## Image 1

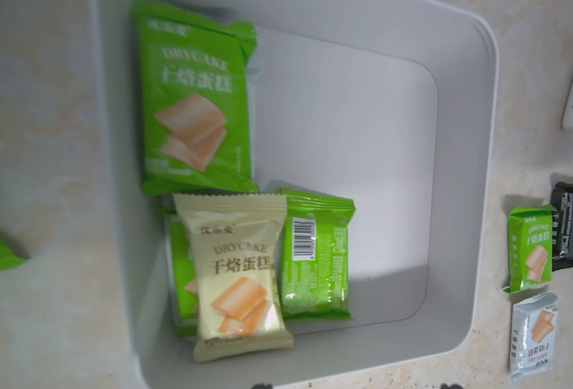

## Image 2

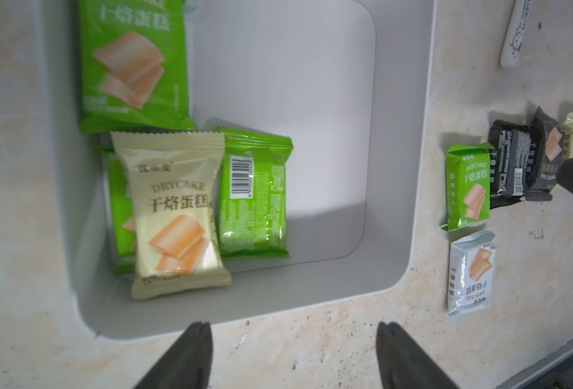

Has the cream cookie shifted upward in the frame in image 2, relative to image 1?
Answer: Yes.
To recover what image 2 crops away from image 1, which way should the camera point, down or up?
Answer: Up.
